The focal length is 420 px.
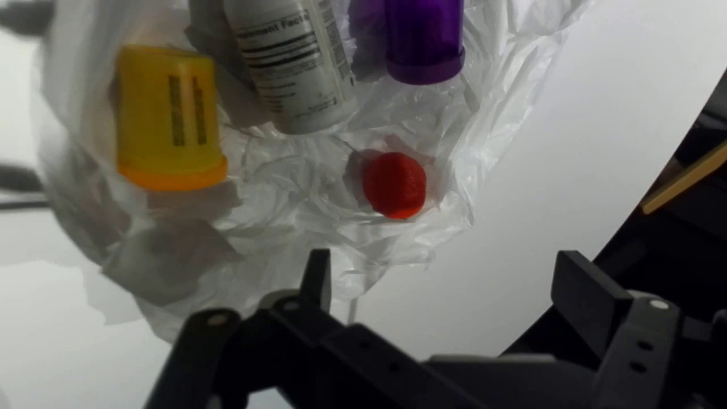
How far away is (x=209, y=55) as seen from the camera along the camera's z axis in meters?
0.197

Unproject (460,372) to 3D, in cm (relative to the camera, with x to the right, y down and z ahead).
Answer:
(2.1, 3.7, 9.2)

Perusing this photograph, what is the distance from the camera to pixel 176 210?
22.0cm

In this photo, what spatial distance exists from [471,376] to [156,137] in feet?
0.515

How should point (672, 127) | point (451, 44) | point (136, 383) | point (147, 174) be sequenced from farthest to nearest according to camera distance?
point (672, 127) → point (136, 383) → point (451, 44) → point (147, 174)

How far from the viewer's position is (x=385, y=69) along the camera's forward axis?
253 mm

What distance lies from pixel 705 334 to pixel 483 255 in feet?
1.121

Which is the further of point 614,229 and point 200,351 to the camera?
point 614,229

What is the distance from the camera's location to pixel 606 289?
4.97 inches

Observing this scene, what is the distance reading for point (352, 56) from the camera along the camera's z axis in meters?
0.240

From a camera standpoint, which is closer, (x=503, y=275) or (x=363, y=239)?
(x=363, y=239)

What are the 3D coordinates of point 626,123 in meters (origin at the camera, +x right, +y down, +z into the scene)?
(0.276, -0.088, 0.441)

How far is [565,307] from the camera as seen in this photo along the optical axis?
151mm

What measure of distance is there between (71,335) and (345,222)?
18.7 centimetres

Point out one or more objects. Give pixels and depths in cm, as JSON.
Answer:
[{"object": "white bottle", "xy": [295, 69], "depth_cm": 18.3}, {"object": "purple container", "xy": [424, 40], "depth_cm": 22.5}, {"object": "yellow tub", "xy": [168, 111], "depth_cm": 17.8}]

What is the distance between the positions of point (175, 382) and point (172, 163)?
0.392 ft

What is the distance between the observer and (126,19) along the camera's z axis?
15.5 centimetres

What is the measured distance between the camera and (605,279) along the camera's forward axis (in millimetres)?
130
